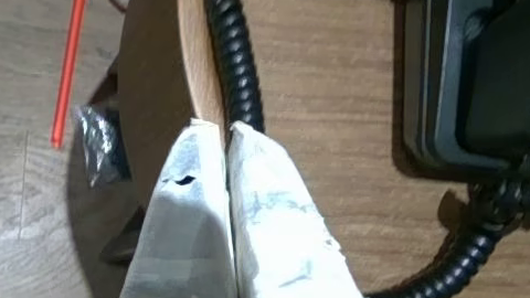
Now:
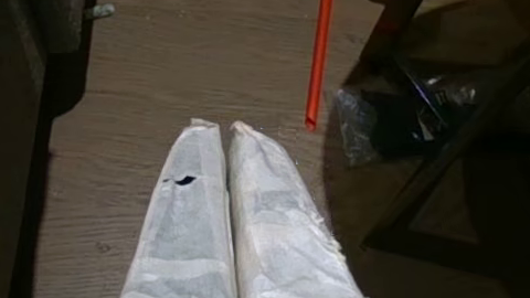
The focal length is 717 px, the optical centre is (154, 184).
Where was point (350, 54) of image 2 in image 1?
[98, 69]
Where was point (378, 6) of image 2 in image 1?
[127, 17]
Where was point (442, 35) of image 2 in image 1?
hidden
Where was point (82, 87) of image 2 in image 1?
out of view
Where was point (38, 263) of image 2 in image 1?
out of view
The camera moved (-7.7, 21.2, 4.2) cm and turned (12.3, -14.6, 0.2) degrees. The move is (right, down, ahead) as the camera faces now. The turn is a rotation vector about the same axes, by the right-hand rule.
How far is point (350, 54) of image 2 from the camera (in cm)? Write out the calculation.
Match in image 1: (98, 69)
Lens distortion: small
Without the rotation = (98, 69) rotated by (-12.3, 14.6, -0.2) degrees = (282, 224)
Parallax in y = 224 - 54 = 170 px
Pixels from centre = 224 - 184 = 40 px
Depth = (focal length · move down - pixels from centre · move ahead) / parallax = (717 · 21.2 - 40 · 4.2) / 170 = (15200.4 - 168) / 170 = 15032.4 / 170 = 88.4 cm
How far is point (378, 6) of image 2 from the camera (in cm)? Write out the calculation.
Match in image 1: (127, 17)
Lens distortion: small
Without the rotation = (127, 17) rotated by (-12.3, 14.6, -0.2) degrees = (311, 172)
Parallax in y = 172 - 6 = 166 px
Pixels from centre = 172 - 184 = -12 px
Depth = (focal length · move down - pixels from centre · move ahead) / parallax = (717 · 21.2 - (-12) · 4.2) / 166 = (15200.4 - (-50.4)) / 166 = 15250.8 / 166 = 91.9 cm
